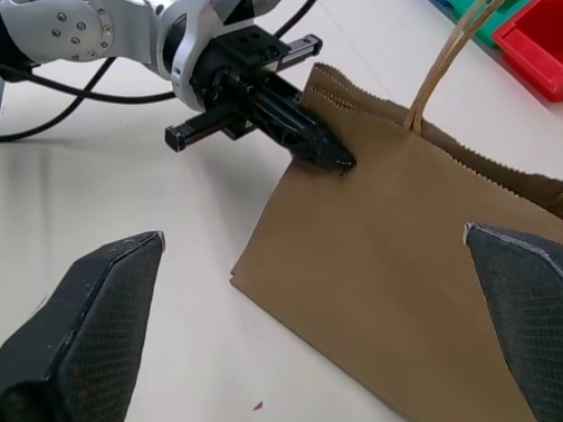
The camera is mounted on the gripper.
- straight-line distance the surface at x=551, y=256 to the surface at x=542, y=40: 595 mm
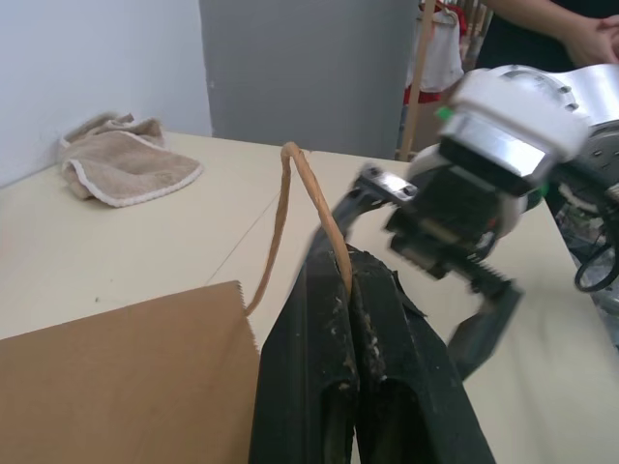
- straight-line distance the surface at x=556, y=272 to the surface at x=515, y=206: 303 mm
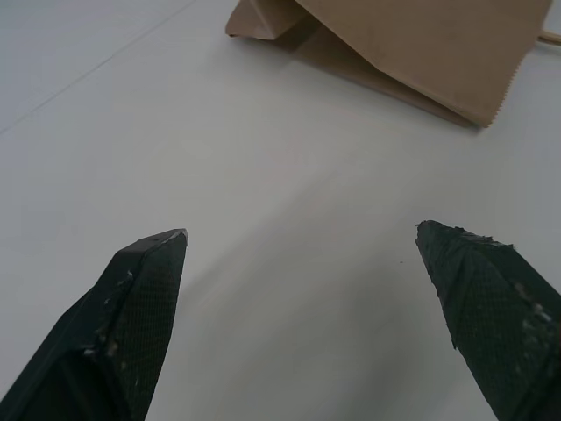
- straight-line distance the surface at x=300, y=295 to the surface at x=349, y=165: 67 mm
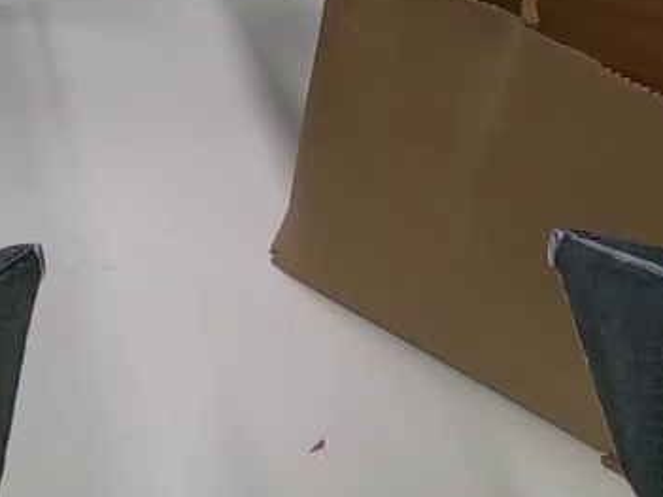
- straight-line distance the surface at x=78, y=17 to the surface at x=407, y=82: 232 mm
